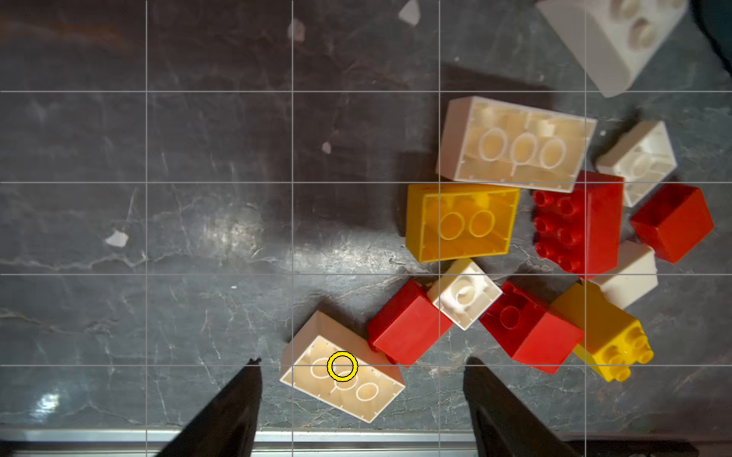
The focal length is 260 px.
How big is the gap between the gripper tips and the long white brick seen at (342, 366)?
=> 5 cm.
